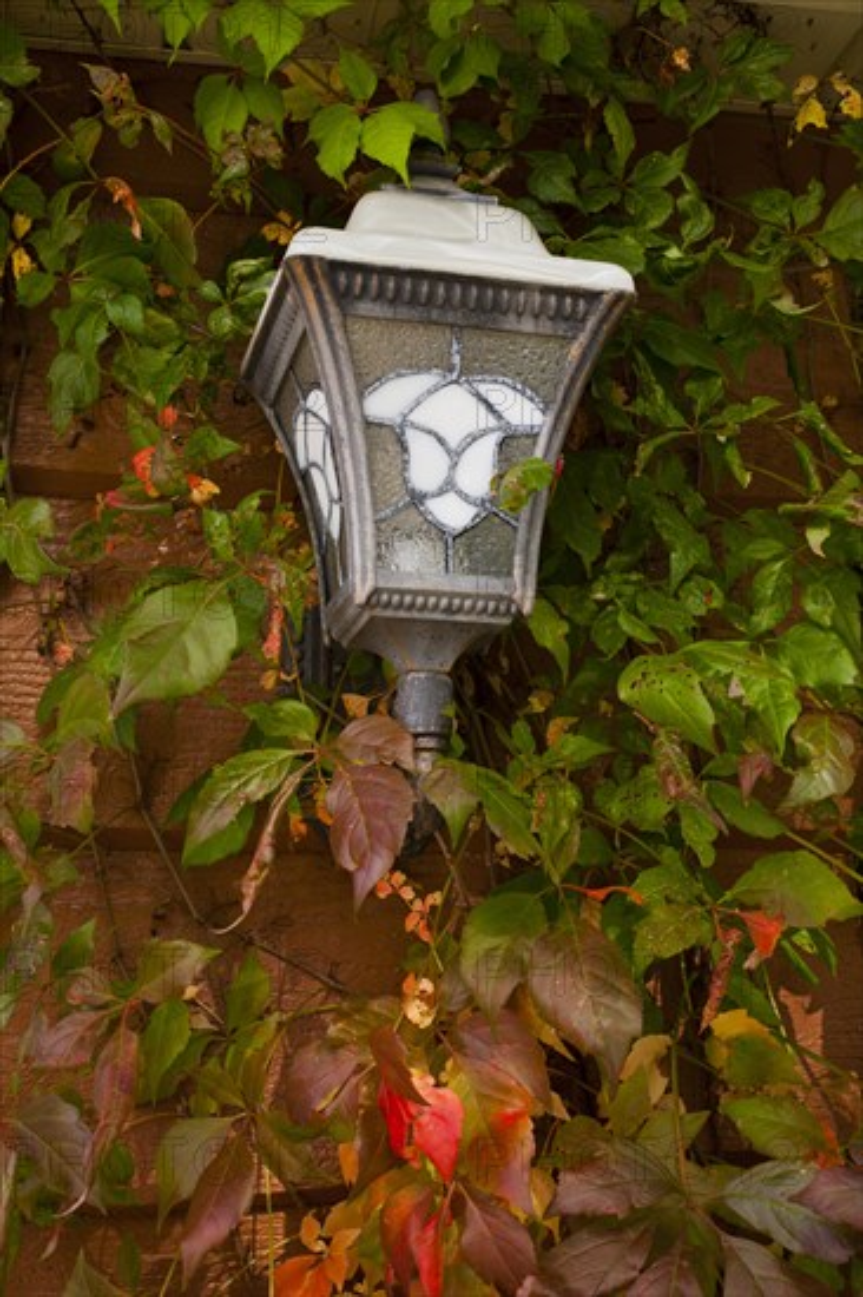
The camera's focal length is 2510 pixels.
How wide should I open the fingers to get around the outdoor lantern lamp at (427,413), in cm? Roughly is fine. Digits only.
18
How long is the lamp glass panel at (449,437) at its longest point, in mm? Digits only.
146
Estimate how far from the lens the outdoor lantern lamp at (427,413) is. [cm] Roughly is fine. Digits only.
148
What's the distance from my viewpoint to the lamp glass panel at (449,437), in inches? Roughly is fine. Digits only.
58
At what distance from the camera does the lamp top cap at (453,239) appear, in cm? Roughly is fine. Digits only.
151
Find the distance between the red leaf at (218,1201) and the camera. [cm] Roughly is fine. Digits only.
147
